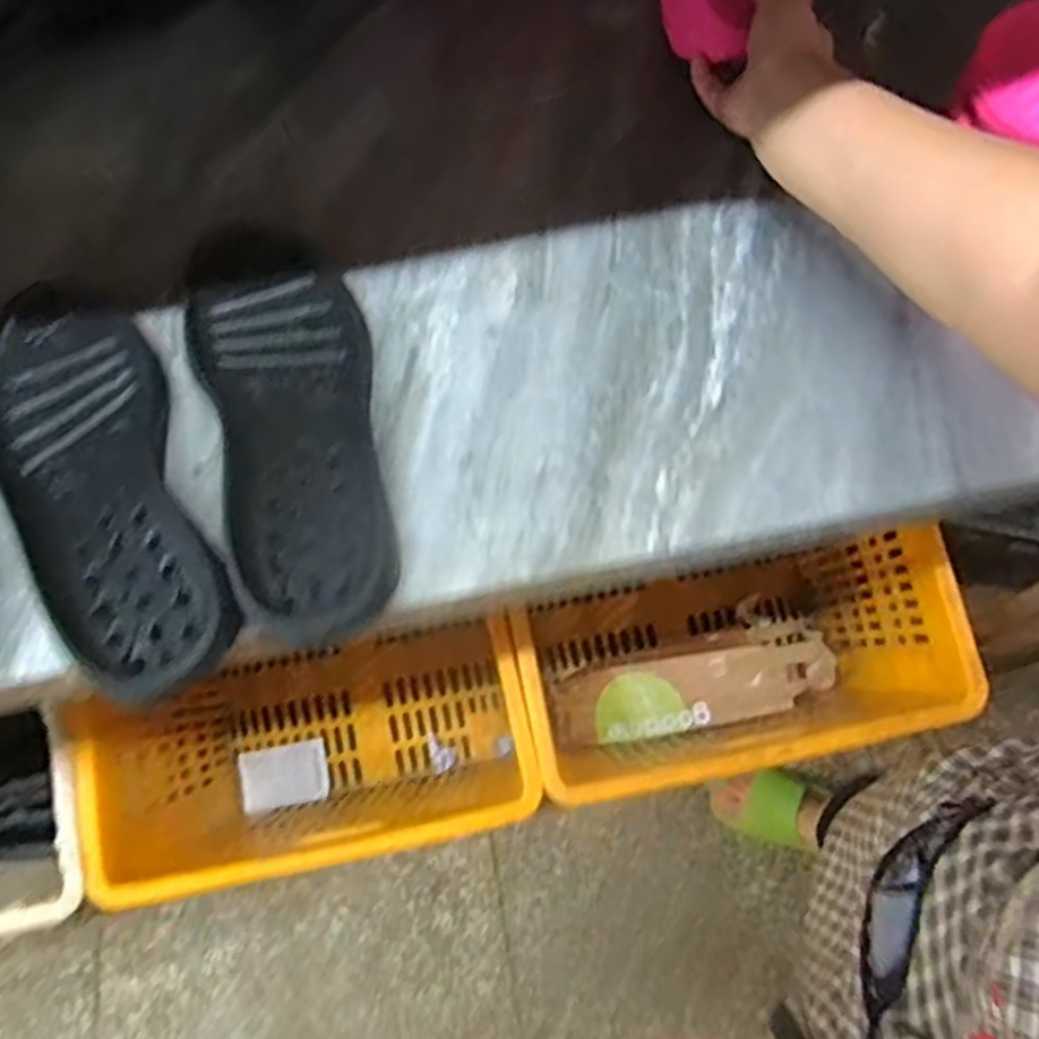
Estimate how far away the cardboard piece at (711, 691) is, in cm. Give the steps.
Edges: (554, 725), (835, 655)
Physical span ≈ 39.9 cm
Apparent span = √((835 - 554)² + (725 - 655)²) = 290 px
Focal length ≈ 820 px
Depth = focal length · physical span / apparent span = 820 · 39.9 / 290 = 112.8 cm
